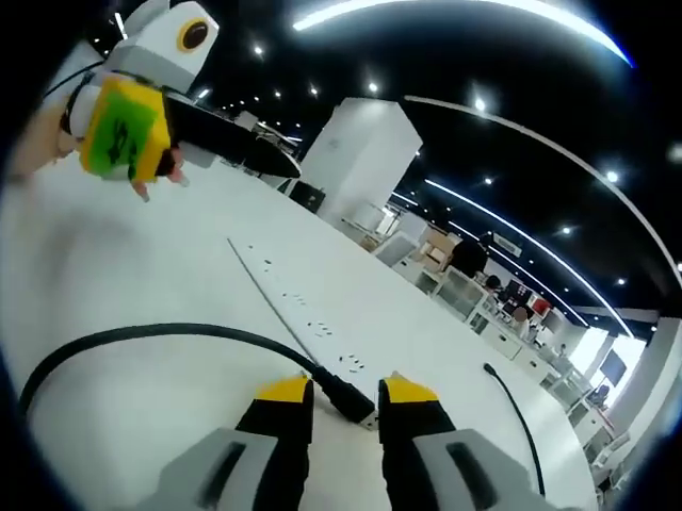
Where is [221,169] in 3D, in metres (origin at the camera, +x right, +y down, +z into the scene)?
(-0.586, -0.472, 0.879)

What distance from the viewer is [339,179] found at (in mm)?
2628

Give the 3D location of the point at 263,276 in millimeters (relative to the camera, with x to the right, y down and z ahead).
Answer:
(-85, 8, 226)

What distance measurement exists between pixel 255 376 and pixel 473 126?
11.836ft

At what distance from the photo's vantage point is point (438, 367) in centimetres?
25.5

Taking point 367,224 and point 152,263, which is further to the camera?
point 367,224

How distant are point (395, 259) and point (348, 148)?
5.980 ft

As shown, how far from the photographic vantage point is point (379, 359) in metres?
0.207

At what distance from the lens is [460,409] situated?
0.182m

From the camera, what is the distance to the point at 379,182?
116.91 inches

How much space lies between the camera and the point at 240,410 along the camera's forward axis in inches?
3.45

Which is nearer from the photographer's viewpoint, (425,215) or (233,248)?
(233,248)

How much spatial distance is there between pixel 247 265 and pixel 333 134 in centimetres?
319.9

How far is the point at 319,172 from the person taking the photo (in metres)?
2.837

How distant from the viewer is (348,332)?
0.223 m

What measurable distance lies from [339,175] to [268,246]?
8.472ft

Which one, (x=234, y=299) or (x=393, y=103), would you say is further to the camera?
(x=393, y=103)

